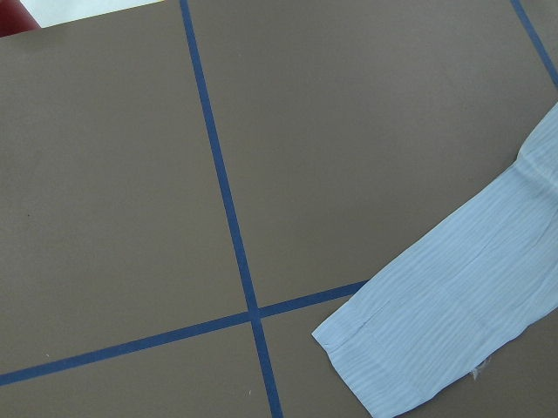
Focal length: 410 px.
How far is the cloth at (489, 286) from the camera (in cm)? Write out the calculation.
Actual span ~ 12.5 cm
Edge pixels: (434, 227), (526, 325)
Span in the image = sqrt((526 - 434)**2 + (325 - 227)**2) = 134 px
Depth = focal length * actual span / span in the image = 410 * 12.5 / 134 = 38.2 cm
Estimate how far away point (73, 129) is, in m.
0.455
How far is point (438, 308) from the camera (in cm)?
39.3
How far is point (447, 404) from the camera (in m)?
0.370
